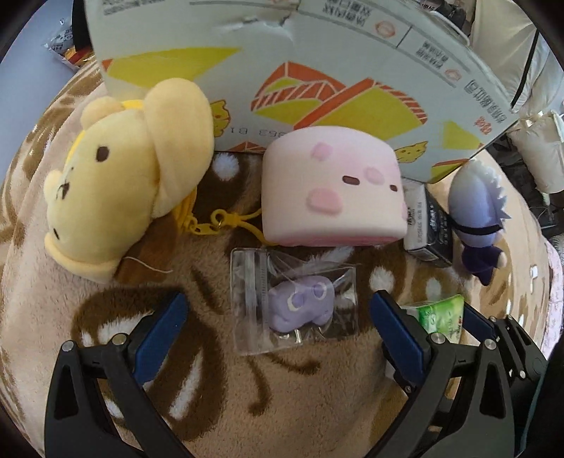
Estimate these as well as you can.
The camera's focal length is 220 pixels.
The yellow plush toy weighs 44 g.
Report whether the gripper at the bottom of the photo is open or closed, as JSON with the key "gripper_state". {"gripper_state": "open"}
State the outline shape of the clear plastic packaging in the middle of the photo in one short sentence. It is roughly square.
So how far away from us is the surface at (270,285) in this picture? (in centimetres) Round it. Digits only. 12
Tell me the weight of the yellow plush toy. 44 g
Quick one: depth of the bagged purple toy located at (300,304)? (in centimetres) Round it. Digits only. 11
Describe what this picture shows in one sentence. Black gripper fingers reach over a brown and cream patterned fabric holding a yellow plush toy, a pink rounded object, a small purple item in clear plastic, a printed box and a few other small objects.
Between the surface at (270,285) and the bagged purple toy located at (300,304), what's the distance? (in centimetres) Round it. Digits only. 2
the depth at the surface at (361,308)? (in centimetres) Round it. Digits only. 13
